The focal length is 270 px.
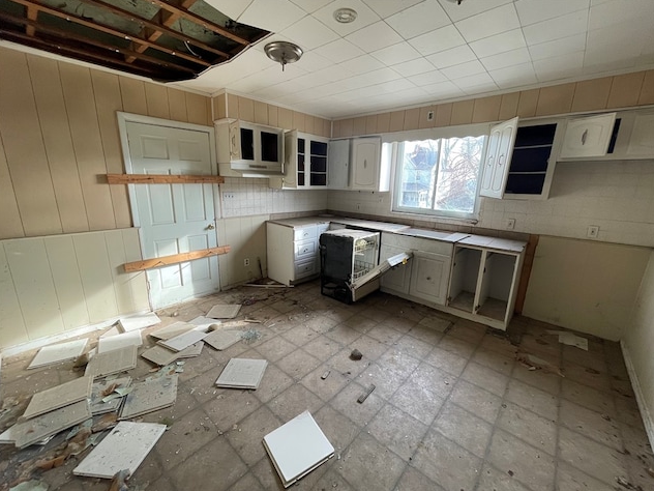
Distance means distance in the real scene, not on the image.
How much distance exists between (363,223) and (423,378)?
236 cm

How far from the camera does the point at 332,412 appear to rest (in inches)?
73.0

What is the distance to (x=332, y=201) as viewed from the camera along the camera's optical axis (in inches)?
194

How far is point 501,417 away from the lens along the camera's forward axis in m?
1.85

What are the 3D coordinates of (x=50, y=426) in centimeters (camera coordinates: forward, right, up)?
(169, -174, -113)

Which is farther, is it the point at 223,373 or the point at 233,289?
the point at 233,289

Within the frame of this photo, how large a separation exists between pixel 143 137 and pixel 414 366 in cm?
352

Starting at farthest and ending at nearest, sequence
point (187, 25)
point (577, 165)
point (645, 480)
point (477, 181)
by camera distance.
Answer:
point (477, 181)
point (577, 165)
point (187, 25)
point (645, 480)

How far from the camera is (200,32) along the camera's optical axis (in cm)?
214

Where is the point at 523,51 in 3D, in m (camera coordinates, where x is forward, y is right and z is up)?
(2.06, 1.51, 1.49)

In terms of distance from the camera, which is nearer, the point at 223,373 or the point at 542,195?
the point at 223,373

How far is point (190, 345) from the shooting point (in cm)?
254

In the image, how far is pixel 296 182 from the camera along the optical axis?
149 inches

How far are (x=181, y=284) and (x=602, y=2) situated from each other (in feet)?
14.0

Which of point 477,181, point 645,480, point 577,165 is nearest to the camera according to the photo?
point 645,480

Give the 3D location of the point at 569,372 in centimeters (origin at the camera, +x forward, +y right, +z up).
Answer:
(230, 208, -108)

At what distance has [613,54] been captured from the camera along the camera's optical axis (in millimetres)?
2068

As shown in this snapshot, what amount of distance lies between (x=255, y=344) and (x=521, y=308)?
310cm

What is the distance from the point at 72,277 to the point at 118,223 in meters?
0.64

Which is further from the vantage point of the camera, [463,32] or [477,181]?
[477,181]

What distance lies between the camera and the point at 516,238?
3.13 metres

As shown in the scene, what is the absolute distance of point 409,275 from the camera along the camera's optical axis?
3.44 metres

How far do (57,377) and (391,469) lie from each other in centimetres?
256
